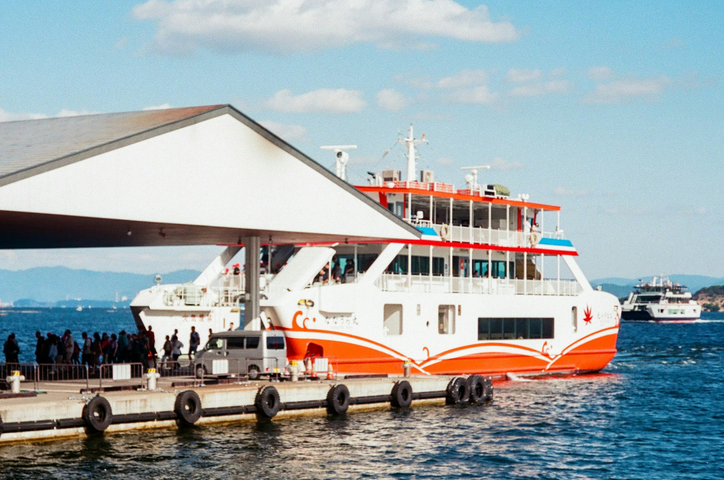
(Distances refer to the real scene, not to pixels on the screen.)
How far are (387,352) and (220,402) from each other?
11970 millimetres

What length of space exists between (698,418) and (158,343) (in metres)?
20.6

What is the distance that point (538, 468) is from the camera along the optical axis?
85.8 feet

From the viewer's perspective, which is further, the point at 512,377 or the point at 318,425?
the point at 512,377

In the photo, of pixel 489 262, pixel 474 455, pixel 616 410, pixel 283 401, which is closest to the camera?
pixel 474 455

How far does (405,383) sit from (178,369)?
26.8ft

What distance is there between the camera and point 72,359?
34.6 m

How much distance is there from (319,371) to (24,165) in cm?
1328

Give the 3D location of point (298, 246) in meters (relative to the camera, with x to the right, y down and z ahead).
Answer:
(-2.80, 0.29, 44.91)

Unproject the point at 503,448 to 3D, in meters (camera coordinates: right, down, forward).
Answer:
(4.06, 5.98, 29.11)

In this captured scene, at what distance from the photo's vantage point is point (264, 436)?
95.4 ft

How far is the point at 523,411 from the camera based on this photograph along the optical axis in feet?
124

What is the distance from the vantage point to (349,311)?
3960 centimetres

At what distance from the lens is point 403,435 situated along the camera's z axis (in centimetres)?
3086

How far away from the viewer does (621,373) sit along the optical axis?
58.9 metres

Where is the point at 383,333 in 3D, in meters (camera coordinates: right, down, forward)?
(0.87, 3.79, 41.25)

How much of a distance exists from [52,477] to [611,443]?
1680cm

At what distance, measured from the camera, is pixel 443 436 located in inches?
1223

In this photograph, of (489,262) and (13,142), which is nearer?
(13,142)

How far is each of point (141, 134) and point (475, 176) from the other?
79.3 ft

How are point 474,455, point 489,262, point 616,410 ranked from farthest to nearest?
1. point 489,262
2. point 616,410
3. point 474,455

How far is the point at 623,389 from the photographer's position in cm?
4836
